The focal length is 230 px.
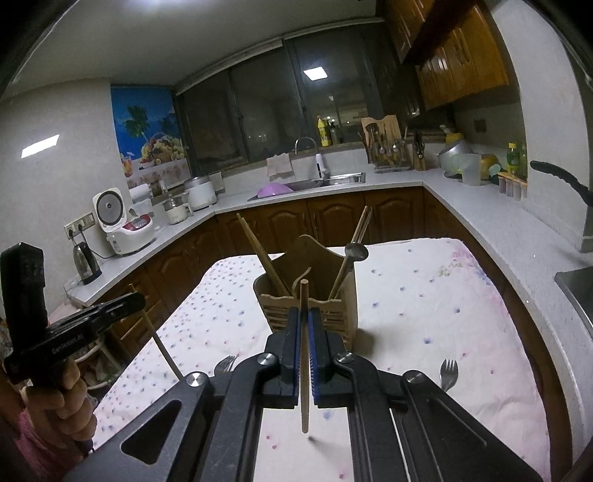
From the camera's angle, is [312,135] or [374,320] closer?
[374,320]

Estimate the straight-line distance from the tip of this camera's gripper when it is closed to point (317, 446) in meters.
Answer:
0.228

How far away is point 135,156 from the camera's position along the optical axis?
4.920ft

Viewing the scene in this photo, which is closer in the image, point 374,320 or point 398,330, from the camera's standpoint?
point 398,330

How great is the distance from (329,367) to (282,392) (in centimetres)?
1.9

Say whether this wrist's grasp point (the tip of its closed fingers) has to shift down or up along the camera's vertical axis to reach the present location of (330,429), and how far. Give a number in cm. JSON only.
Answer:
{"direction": "down", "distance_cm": 19.5}

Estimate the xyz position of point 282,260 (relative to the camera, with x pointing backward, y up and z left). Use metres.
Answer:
(-0.386, -0.010, 0.030)

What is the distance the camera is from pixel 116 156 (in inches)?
47.43

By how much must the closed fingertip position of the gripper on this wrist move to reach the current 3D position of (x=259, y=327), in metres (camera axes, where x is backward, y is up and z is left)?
(-0.326, -0.115, 0.087)

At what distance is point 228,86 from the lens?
5.775 feet

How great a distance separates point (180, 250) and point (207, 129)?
4.991ft

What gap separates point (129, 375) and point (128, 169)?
185.3cm

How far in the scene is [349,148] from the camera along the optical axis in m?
1.646

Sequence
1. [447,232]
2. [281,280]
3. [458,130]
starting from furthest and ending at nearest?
[458,130], [447,232], [281,280]

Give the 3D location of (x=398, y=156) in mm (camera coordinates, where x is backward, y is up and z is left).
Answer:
(-1430, 705, -698)

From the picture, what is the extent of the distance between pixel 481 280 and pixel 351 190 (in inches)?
38.82

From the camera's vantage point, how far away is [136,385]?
1.087 feet

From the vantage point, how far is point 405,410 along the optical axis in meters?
0.053

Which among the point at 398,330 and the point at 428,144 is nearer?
the point at 398,330

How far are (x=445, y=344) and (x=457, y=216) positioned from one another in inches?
21.22

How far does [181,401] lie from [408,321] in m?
0.409

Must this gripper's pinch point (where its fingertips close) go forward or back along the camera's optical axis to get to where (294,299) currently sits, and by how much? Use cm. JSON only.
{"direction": "forward", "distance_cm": 20.3}

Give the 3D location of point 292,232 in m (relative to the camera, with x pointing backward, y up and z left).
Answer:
(-1.510, 0.149, 0.053)

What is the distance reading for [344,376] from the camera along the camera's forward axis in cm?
7.0

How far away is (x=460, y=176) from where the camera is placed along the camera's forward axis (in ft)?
3.344

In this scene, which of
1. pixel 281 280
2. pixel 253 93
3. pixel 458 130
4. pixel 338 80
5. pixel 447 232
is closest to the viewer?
pixel 281 280

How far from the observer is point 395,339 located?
349 mm
